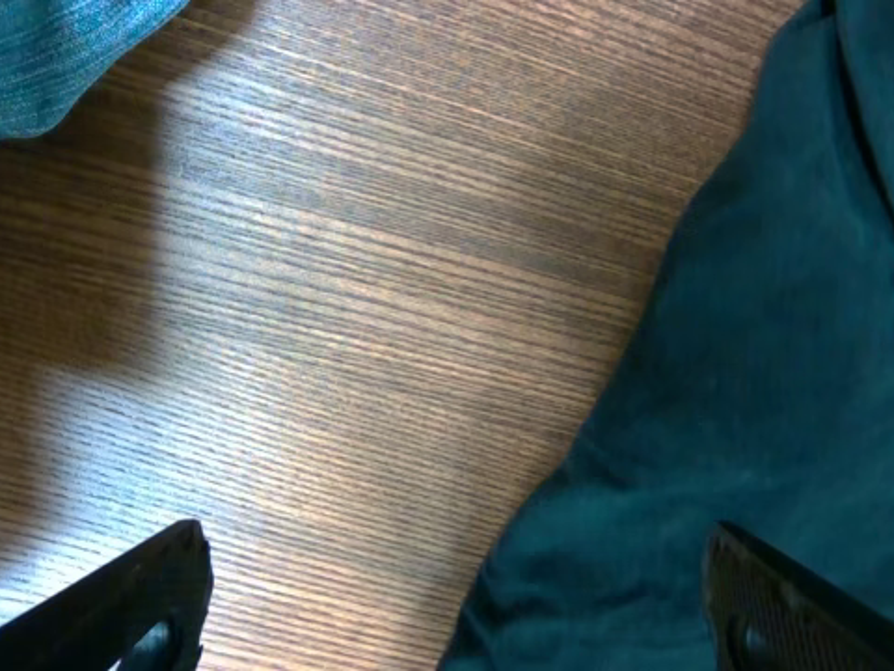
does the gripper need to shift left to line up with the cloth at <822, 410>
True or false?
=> false
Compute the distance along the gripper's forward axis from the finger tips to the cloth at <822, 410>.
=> 6.9 cm
